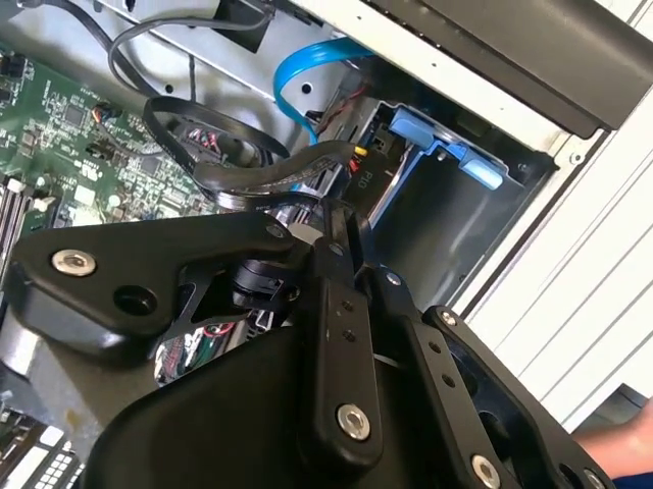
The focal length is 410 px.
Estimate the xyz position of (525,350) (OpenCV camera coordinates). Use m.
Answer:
(0.189, 0.102, 0.377)

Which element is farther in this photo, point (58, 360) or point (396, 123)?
point (396, 123)

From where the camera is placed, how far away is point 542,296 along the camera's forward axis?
356mm

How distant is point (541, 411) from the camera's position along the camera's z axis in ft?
0.31

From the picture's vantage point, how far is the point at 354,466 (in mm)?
61

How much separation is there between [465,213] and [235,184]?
0.396 ft

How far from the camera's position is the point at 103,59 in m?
0.28

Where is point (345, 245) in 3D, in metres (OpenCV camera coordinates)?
(0.007, 0.001, 0.131)

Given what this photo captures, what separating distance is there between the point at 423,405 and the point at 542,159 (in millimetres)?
109

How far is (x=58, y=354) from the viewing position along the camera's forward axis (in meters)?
0.07

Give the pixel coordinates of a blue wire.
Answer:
(308, 59)

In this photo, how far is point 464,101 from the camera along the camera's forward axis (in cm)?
13.4

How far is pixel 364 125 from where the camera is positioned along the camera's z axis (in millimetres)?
153

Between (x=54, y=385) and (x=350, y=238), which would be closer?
(x=54, y=385)

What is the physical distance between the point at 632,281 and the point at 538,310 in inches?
3.21

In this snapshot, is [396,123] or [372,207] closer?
[396,123]

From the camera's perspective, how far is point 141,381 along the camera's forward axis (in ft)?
0.23
